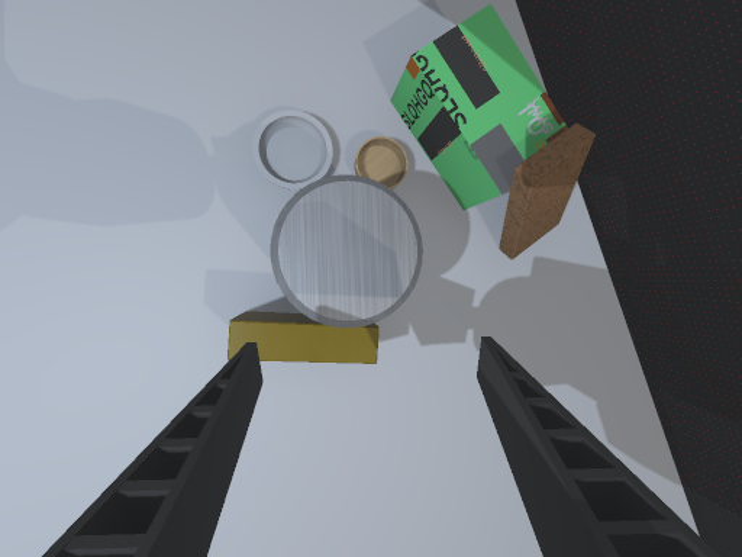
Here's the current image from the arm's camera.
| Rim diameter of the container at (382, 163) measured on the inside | 0.036 meters |
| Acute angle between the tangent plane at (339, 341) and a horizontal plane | 0° |
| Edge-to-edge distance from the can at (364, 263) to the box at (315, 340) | 0.004 meters |
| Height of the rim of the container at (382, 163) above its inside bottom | 0.013 meters |
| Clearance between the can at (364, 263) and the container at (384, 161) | 0.021 meters |
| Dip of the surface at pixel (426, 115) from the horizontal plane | 90° |
